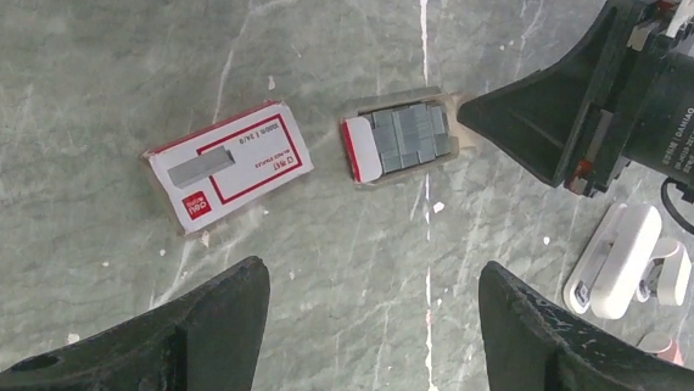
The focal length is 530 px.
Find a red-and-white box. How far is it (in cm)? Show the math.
Position in the image: (241, 157)
Edges: (166, 194), (297, 128)
Apparent span = sqrt((297 - 166)**2 + (194 - 128)**2) = 147 px
Real span ~ 6.6 cm
Depth = focal length * real span / apparent span = 530 * 6.6 / 147 = 23.8 cm
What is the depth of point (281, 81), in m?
0.266
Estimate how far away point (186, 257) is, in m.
0.242
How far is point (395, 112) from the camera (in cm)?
30.4
